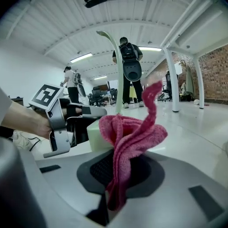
farther target (the spot at pixel (72, 58), the spot at pixel (143, 59)):
The spot at pixel (143, 59)
range to the spot at pixel (157, 121):
0.38 m
true distance the spot at pixel (89, 64) to the spot at pixel (157, 121):
4.92 m
the spot at pixel (173, 88) camera distance:
0.48 m
the spot at pixel (150, 64) depth:
3.83 m
the spot at pixel (157, 59) distance from lens:
3.14 m
sensor-to-spot at pixel (89, 64) distance:
3.64 m
